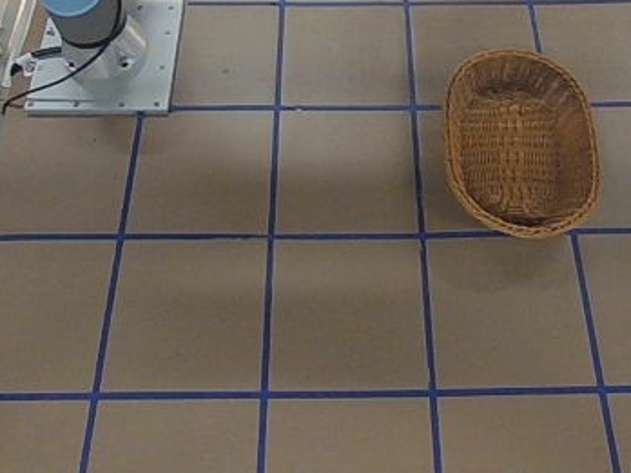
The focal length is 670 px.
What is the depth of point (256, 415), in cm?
93.2
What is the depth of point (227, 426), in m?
0.927
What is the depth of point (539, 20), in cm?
127.5
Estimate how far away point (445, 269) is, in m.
1.035
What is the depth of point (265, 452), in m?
0.910
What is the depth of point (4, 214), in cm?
108.4
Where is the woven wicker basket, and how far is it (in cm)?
(521, 125), 114.1 cm
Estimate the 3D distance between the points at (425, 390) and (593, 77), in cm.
64.1
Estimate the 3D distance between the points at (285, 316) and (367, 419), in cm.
18.8
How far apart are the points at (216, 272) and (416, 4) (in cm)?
64.0
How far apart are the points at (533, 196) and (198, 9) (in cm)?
72.0
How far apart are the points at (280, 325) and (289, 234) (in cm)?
14.4
